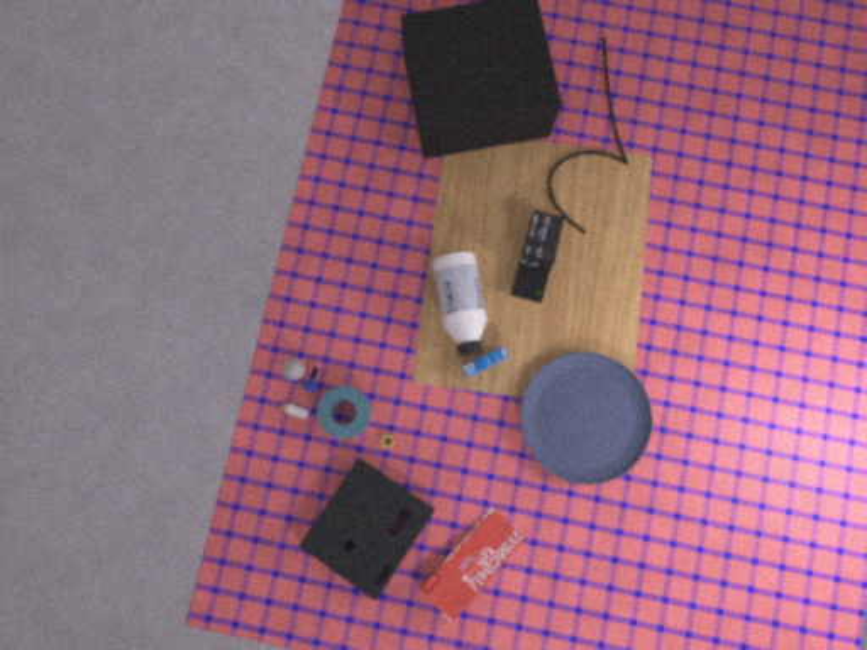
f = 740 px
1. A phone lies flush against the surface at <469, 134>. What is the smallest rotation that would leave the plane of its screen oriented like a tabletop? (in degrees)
90
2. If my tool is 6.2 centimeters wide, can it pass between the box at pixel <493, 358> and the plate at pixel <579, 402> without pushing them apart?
no
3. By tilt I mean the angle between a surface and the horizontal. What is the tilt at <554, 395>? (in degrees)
0
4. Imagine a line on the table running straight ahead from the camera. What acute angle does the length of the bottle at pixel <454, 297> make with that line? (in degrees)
9
